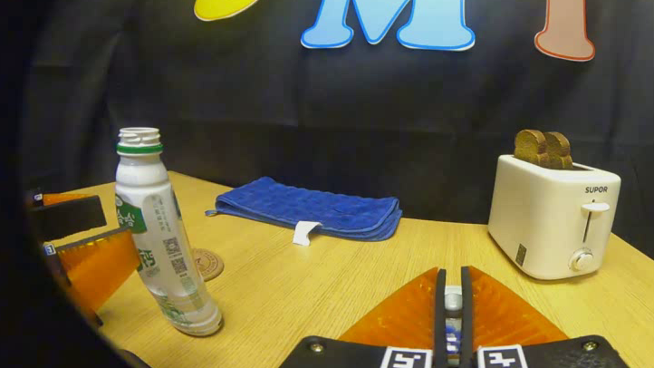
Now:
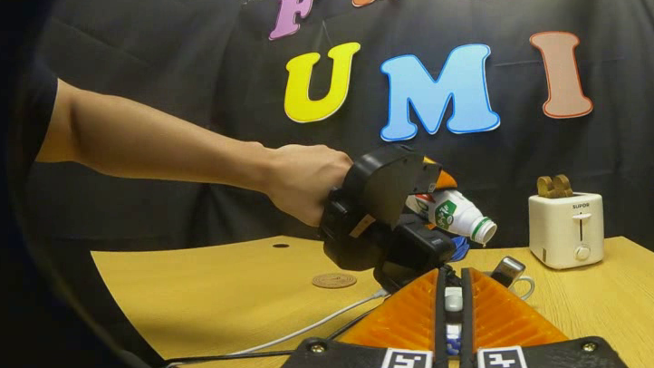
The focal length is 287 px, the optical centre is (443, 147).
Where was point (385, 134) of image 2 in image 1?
[307, 38]
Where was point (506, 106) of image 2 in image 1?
[486, 25]
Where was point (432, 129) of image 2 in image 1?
[375, 37]
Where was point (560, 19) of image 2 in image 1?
out of view
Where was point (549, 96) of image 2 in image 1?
[545, 26]
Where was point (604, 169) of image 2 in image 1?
[594, 136]
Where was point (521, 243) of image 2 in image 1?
[475, 219]
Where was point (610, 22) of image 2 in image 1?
out of view
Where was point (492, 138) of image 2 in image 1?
[456, 63]
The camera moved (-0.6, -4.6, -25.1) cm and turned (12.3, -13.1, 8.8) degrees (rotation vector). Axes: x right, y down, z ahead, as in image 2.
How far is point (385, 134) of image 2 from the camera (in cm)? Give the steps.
Same point in image 1: (307, 38)
Lens distortion: too large to triangulate
Depth ~ 84.9 cm
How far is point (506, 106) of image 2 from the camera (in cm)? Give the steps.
Same point in image 1: (486, 25)
Lens distortion: too large to triangulate
Depth ~ 79.4 cm
